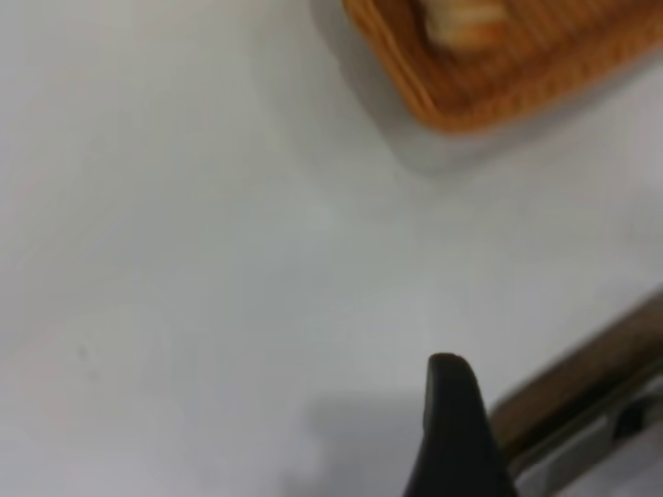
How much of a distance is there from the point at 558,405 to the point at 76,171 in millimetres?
1088

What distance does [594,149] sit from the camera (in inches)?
18.95

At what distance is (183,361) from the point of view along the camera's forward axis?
1.538 ft

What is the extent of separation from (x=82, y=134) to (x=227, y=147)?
117mm

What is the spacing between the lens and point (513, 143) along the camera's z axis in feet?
1.60

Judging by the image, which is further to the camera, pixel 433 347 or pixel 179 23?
pixel 179 23

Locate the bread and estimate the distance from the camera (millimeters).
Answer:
(461,20), 445 millimeters

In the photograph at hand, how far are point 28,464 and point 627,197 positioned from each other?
0.48m

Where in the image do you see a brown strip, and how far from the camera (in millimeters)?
(580, 383), 1308 millimeters

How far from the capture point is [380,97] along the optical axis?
19.70 inches

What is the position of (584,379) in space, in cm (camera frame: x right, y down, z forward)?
(50.3, 25.3, 131.0)

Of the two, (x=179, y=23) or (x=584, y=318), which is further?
(x=179, y=23)

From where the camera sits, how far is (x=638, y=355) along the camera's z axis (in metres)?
1.31

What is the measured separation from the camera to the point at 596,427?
92.4 centimetres

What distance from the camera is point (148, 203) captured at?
495mm

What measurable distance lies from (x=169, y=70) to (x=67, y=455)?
304 mm

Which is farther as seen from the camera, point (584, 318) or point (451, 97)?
point (451, 97)

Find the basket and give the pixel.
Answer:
(496, 88)

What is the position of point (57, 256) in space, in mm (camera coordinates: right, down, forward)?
(-216, 0, 491)

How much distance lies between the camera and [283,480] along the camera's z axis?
0.45 m
